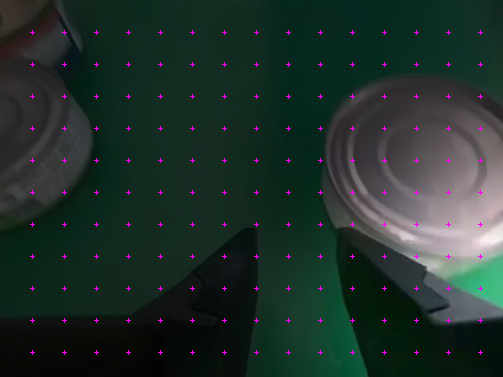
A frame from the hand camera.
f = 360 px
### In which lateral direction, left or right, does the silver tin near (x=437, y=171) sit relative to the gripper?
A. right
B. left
A

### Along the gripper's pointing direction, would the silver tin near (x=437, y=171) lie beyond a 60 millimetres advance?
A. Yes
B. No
B

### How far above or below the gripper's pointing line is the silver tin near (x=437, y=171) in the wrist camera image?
Up by 14 millimetres

